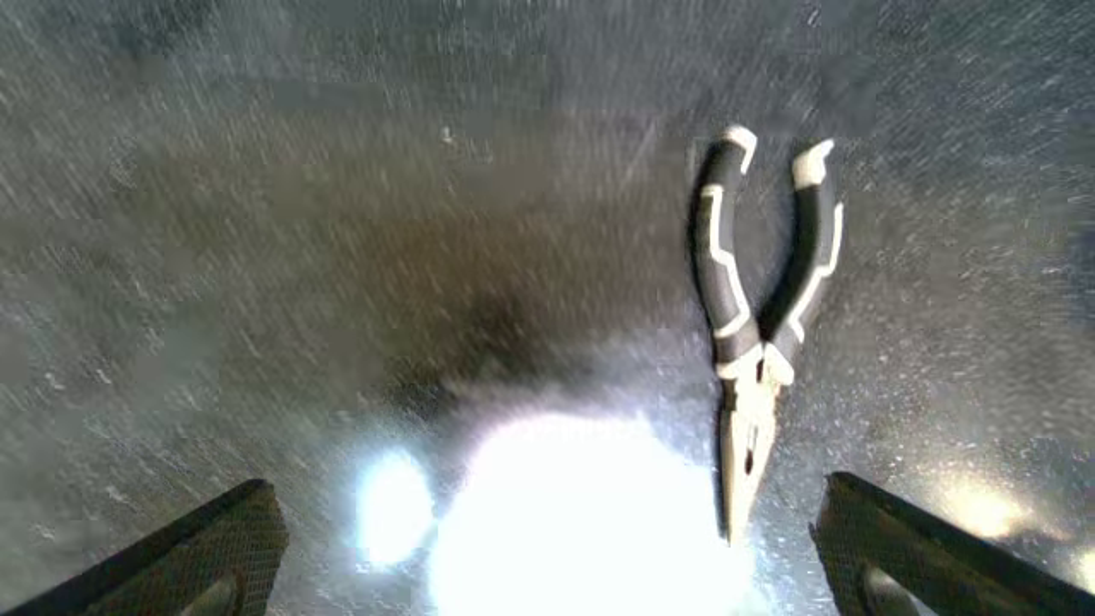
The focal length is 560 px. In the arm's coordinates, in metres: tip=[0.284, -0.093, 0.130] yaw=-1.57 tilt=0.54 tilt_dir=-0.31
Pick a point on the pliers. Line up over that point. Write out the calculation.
Pliers: at (758, 349)
Going straight down, the gripper lands at: (500, 413)
Error right in the picture ≈ 0.099 m
Error up in the picture ≈ 0.027 m
Picture right, in the arm's axes = (cos(yaw), sin(yaw)) = (cos(-1.57), sin(-1.57)) = (0.001, -1.000)
Picture up, in the arm's axes = (-sin(yaw), cos(yaw)) = (1.000, 0.001)
Move = error right * picture right + error up * picture up = 0.099 * (0.001, -1.000) + 0.027 * (1.000, 0.001) = (0.027, -0.099) m
Target = tip + move = (0.284, -0.093) + (0.027, -0.099) = (0.311, -0.192) m
Distance to move = sqrt(0.027^2 + (-0.099)^2) = 0.103 m
Lined up to begin with (within 0.02 m)? 0.103 >= 0.02, so no
